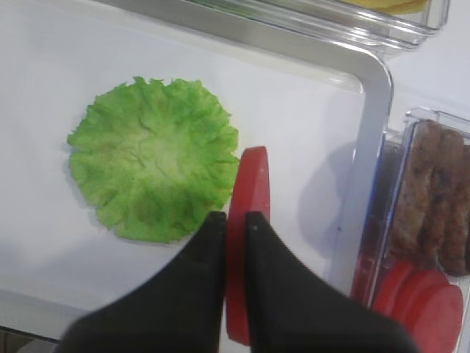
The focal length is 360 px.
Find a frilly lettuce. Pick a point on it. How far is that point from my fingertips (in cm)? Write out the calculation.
Where the fingertips would meet: pixel (235, 238), depth ≈ 12.2 cm
Frilly lettuce: pixel (156, 187), depth ≈ 25.2 cm
Forward = object depth − fingertip depth = 25.2 − 12.2 = 13.0 cm
Right of the fingertips ≈ -5.7 cm
Down from the fingertips ≈ -0.9 cm
Distance = √(forward² + right² + down²) = √(13.0² + (-5.7)² + (-0.9)²) = 14.2 cm
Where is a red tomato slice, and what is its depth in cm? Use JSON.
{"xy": [252, 185], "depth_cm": 12.9}
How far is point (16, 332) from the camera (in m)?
0.241
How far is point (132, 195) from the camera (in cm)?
25.0
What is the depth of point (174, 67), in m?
0.282
